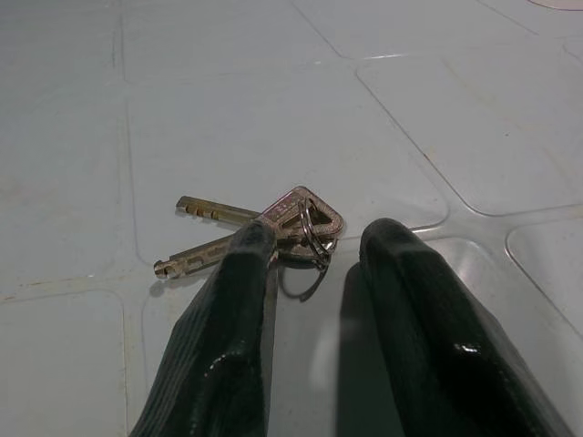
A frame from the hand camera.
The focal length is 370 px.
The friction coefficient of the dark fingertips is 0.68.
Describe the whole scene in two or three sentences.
Two metal keys on a small ring lie on a shiny white surface marked with grooves. Two dark gripper fingers reach in from the bottom of the picture, close to the keys. Part of a pale object with a curved edge shows in the top right corner.
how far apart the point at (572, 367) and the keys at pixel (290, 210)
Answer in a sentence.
The segment joining the point at (572, 367) and the keys at pixel (290, 210) has a length of 3.5 inches.
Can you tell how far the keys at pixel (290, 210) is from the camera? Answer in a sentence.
The keys at pixel (290, 210) appear at a camera distance of 4.8 inches.
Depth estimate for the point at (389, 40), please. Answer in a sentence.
Measured from the camera, the point at (389, 40) is 8.7 inches away.
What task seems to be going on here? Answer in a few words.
Picking up a set of keys.
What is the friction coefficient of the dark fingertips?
The friction coefficient of the dark fingertips is 0.68.
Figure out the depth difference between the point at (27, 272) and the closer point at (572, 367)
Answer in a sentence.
The point at (27, 272) is farther from the camera than the point at (572, 367) by 0.9 inches.
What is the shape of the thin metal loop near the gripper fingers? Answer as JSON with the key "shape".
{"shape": "circular"}
